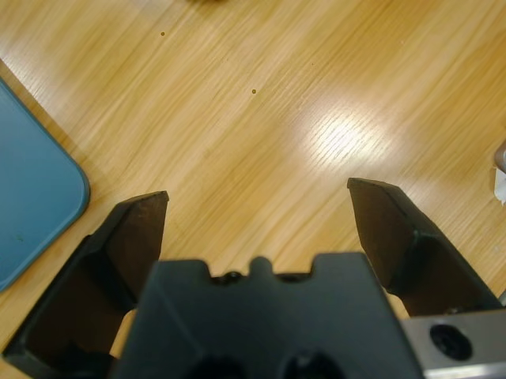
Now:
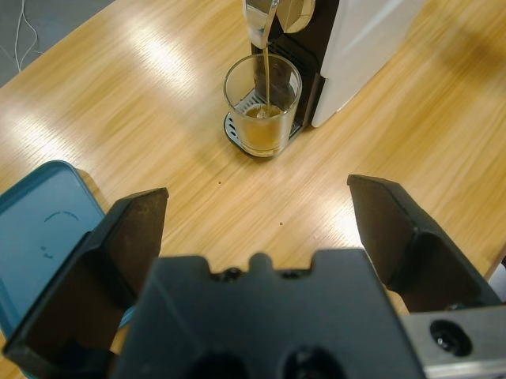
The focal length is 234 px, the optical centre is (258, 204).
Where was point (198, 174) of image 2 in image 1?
[130, 24]
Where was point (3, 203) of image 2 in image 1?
out of view
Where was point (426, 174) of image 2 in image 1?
[448, 15]
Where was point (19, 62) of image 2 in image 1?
out of view
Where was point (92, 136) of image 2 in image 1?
out of view
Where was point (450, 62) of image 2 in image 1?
out of view
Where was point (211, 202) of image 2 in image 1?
[154, 64]
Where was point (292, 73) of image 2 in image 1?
out of view
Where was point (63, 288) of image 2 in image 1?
on the gripper
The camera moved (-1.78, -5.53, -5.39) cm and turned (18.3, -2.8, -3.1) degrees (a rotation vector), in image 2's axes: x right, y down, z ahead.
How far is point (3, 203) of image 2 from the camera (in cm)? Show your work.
Match in image 1: out of view, so can't triangulate
Depth ≈ 30.0 cm
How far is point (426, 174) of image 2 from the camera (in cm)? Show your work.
Match in image 1: (448, 15)
Lens distortion: too large to triangulate
Depth ≈ 30.2 cm
